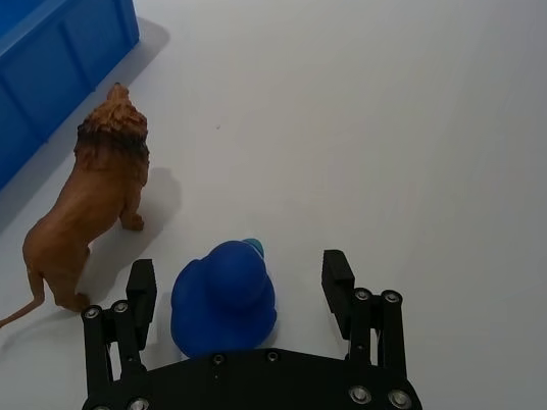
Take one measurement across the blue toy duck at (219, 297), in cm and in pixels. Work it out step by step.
True size ≈ 4.3 cm
Edge pixels: (171, 305), (272, 290)
Size in pixels = √((272 - 171)² + (305 - 290)²) = 102 px
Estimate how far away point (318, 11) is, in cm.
30.8
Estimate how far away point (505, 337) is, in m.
0.179
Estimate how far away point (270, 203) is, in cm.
22.0
